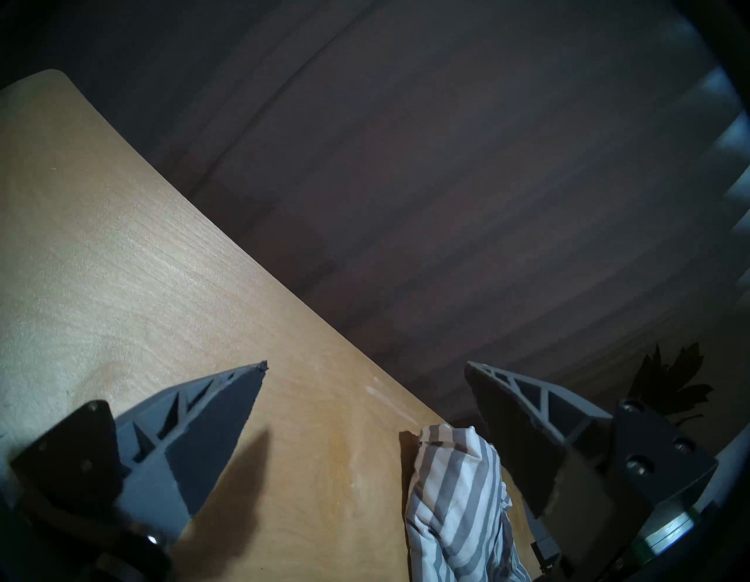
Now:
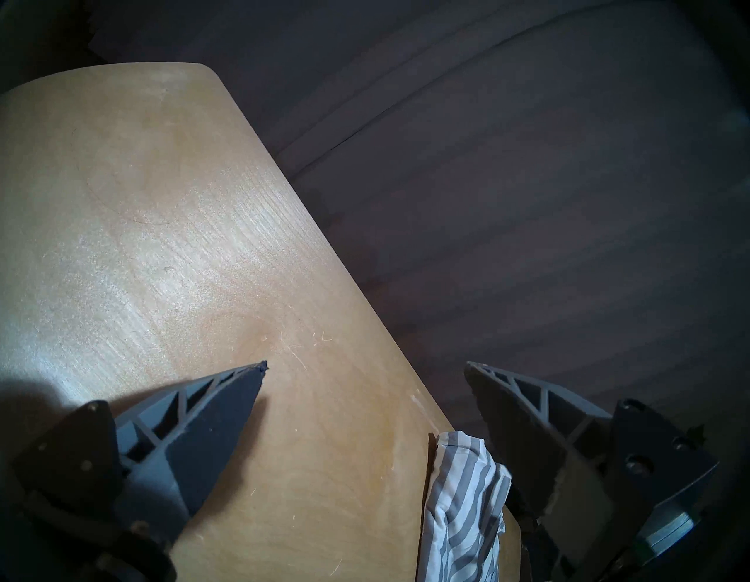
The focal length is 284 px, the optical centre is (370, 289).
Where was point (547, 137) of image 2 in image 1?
[476, 73]
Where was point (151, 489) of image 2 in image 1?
on the gripper
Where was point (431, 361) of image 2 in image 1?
[405, 336]
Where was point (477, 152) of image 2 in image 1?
[404, 104]
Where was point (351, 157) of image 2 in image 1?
[269, 135]
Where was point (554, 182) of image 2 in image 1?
[493, 121]
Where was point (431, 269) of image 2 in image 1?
[383, 241]
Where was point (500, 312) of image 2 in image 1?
[463, 271]
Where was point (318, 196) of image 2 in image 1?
[244, 185]
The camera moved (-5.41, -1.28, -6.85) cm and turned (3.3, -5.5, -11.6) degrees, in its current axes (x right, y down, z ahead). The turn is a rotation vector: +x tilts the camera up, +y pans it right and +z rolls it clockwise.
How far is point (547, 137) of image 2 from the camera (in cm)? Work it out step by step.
In image 1: (476, 73)
Lens distortion: too large to triangulate
Depth ≈ 65.2 cm
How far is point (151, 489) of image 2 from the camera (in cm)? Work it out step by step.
In image 1: it moves with the camera, so can't triangulate
Depth ≈ 5.1 cm
